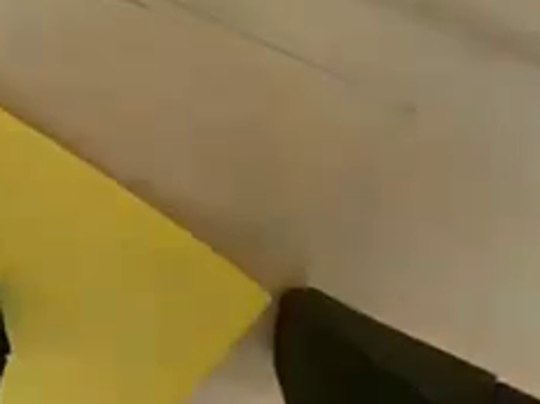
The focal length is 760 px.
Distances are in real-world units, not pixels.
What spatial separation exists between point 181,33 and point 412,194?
0.033m

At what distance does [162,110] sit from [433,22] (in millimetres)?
30

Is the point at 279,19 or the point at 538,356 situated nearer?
the point at 279,19

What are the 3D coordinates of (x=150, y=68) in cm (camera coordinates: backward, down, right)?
(-8.3, -1.5, -1.3)

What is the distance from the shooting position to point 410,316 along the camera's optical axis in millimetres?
100

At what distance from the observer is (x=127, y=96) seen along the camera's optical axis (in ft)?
0.276

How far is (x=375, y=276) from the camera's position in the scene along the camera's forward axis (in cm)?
9.7

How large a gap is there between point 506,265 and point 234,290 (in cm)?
3.2

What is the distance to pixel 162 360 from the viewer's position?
98 millimetres

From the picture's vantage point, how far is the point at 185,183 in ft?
0.293

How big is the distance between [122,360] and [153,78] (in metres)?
0.037

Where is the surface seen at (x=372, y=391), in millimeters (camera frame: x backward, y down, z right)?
(-84, 20, 10)

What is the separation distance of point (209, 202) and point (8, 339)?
0.032m

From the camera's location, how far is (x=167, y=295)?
94 millimetres

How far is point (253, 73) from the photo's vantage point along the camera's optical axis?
8.5 cm

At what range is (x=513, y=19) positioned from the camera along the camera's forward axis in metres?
0.088

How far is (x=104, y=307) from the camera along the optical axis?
0.094 meters

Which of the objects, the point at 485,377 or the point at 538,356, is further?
the point at 538,356

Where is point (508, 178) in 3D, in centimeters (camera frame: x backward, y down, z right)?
(-9.5, -0.3, 2.6)
